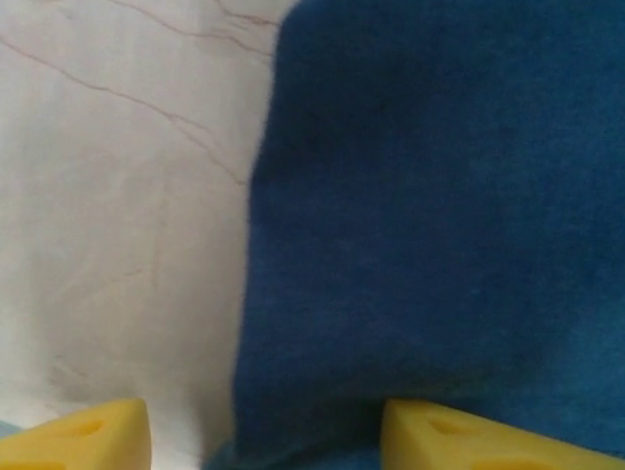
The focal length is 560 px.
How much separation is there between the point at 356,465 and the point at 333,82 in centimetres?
6.5

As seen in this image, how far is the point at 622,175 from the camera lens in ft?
0.272

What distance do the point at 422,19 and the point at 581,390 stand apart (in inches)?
2.55

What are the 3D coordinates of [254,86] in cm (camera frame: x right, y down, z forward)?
(-0.8, -2.1, 7.8)

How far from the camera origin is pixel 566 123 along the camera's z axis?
8.1 cm

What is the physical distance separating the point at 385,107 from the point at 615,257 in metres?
0.041

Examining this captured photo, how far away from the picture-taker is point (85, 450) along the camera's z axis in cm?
7.0

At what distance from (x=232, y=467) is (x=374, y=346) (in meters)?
0.035

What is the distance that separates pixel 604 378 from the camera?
0.094m

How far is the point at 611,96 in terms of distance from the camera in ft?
0.262

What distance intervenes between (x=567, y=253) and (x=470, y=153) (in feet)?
0.071

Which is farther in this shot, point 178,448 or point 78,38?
point 178,448

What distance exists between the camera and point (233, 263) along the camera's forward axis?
0.285 ft

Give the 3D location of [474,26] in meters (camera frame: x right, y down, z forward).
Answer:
(0.021, -0.028, 0.074)

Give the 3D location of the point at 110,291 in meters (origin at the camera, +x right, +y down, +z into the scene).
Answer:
(-0.033, 0.009, 0.088)

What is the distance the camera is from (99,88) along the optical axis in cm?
7.7

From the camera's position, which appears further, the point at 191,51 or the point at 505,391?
the point at 505,391

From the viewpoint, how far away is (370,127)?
79 millimetres

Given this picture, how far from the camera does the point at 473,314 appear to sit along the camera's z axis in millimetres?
89

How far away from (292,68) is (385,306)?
3.9 cm

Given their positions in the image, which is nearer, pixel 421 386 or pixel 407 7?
pixel 407 7
